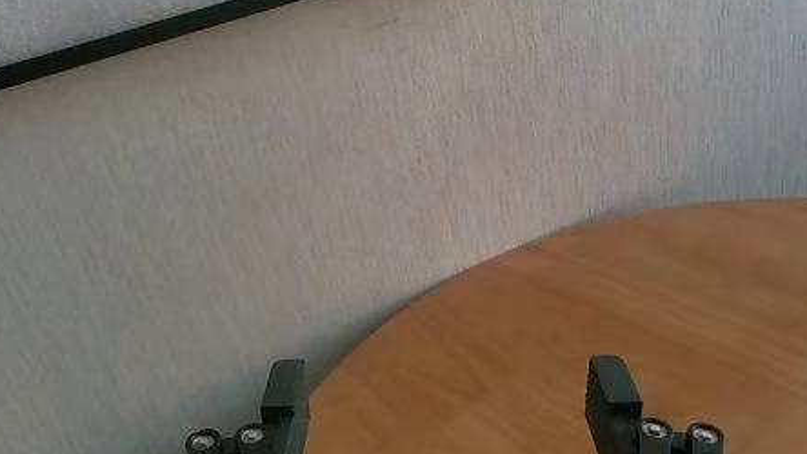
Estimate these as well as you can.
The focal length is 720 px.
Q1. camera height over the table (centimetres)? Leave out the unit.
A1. 31.2

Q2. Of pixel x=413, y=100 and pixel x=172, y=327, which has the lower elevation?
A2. pixel x=172, y=327

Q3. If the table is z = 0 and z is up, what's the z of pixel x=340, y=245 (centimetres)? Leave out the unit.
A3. 6.2

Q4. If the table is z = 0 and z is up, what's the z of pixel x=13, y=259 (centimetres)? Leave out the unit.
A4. 13.9

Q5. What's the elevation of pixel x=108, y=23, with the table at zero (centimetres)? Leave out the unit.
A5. 25.7

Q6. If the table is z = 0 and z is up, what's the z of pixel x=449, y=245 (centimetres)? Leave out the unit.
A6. 2.5

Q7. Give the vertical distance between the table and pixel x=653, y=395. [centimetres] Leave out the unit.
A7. 0.0

